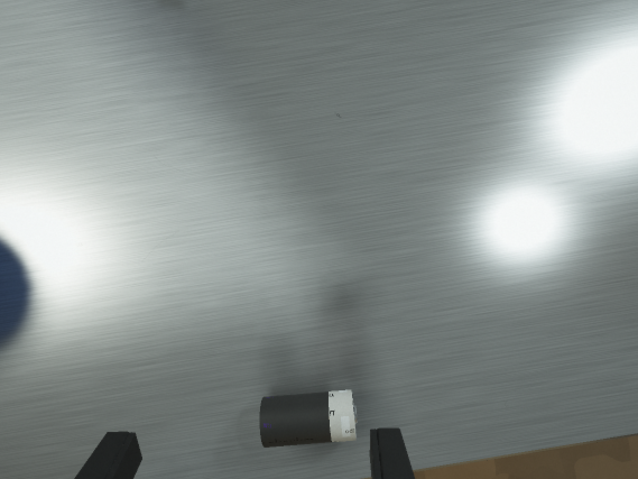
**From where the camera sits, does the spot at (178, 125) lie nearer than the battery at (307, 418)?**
no

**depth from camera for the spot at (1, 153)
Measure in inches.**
11.3 in

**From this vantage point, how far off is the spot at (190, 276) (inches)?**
10.7 in

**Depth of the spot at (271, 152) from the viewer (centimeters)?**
27.8 cm

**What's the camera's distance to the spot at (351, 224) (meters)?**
0.270 m

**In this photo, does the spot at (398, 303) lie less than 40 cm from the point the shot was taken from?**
yes

